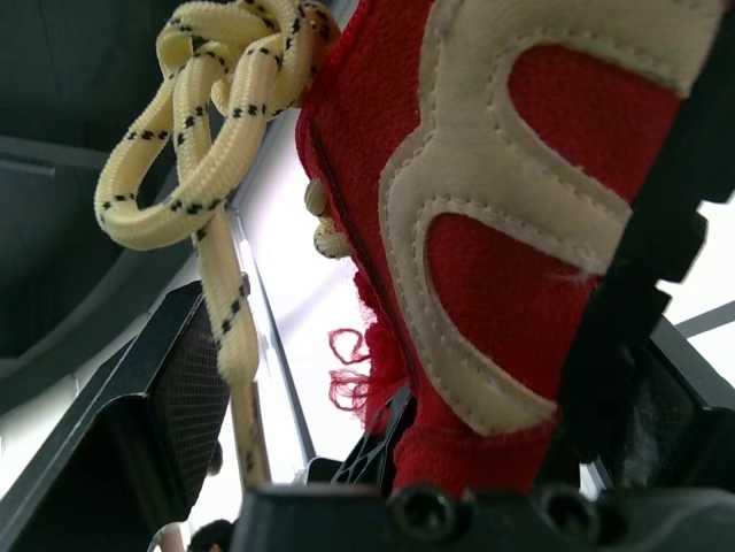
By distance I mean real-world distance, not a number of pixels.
the point at (191, 355)–the point at (548, 266) distance	2.2 inches
the point at (548, 266) depth from viewpoint	2.5 inches
camera range to the point at (631, 443)	2.7 inches
real distance the point at (691, 487) to the point at (566, 304)	1.2 inches
